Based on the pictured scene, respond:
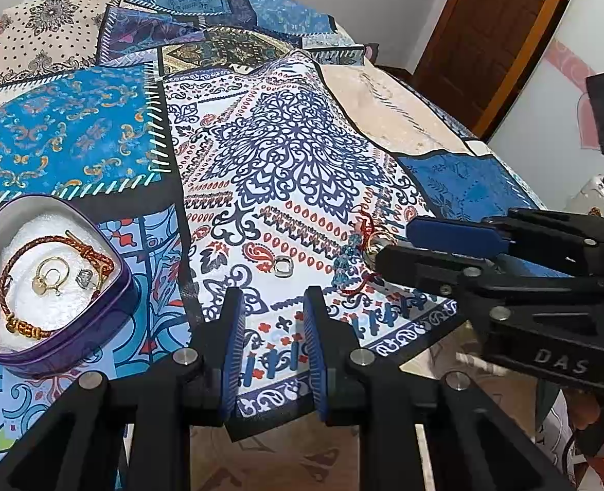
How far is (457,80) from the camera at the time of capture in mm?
1601

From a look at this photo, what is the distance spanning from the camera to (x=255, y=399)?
110 millimetres

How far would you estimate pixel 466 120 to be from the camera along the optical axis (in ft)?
5.322

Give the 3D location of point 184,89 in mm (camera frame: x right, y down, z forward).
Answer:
(-112, -149, 262)

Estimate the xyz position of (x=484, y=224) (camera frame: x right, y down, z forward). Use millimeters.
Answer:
(98, -9, 148)

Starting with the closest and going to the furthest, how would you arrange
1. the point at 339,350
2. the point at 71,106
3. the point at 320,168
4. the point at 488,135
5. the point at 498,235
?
the point at 339,350 < the point at 498,235 < the point at 320,168 < the point at 71,106 < the point at 488,135

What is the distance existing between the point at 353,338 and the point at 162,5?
2.455 feet

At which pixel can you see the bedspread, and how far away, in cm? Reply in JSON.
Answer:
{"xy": [275, 143], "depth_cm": 19.6}

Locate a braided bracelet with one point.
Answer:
[33, 323]

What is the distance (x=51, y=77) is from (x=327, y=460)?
56.9cm

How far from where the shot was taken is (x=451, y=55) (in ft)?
5.184

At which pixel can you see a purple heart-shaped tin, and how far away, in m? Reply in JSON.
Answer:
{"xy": [59, 349], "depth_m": 0.110}

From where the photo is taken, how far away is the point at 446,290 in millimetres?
114

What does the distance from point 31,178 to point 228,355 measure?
0.725 feet

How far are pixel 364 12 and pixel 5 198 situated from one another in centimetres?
196.8

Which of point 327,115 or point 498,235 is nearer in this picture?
point 498,235

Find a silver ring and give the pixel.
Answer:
(284,268)

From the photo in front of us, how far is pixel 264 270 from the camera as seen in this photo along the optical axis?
153 mm

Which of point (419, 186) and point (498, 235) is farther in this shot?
point (419, 186)

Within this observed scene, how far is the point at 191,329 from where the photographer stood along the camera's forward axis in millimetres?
129

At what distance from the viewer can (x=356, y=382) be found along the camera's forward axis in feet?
0.248
